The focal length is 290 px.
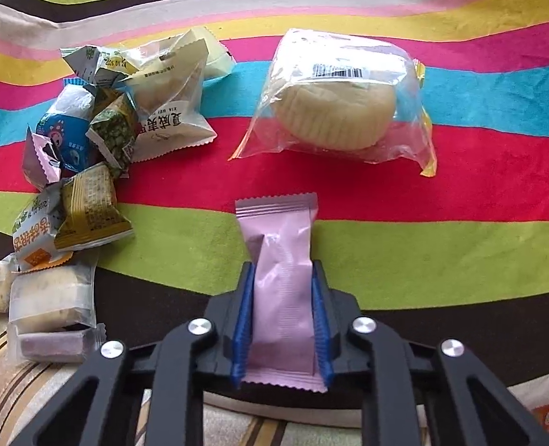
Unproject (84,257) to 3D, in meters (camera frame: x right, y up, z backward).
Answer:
(-0.111, -0.022, -0.144)

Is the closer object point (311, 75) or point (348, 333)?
point (348, 333)

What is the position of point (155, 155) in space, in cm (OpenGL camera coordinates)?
(-7.7, 4.2, -17.4)

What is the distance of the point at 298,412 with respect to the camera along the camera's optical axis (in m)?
0.105

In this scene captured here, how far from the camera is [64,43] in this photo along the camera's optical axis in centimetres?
30.1

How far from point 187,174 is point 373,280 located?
0.118 meters

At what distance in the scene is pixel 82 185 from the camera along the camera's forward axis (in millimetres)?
146

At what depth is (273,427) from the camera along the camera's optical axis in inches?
4.17

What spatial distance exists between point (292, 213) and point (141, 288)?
0.290ft

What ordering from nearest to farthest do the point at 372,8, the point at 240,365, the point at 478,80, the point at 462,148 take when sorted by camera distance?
the point at 240,365 → the point at 462,148 → the point at 478,80 → the point at 372,8

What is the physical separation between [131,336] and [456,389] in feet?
0.464

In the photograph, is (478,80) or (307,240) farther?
(478,80)

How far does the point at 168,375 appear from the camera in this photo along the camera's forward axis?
61 millimetres

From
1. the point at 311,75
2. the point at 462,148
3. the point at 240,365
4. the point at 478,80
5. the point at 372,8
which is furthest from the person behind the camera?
the point at 372,8

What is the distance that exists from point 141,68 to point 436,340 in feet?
0.745

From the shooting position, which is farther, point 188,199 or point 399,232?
point 188,199

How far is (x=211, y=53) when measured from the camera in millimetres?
167

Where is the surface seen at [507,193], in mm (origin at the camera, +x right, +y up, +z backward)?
(134, 14, -128)

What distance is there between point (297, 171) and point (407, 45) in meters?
0.160

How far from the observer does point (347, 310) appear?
91 mm

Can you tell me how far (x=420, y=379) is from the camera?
0.066 meters

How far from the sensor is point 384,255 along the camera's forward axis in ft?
0.423

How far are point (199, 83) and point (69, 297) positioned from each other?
0.492ft
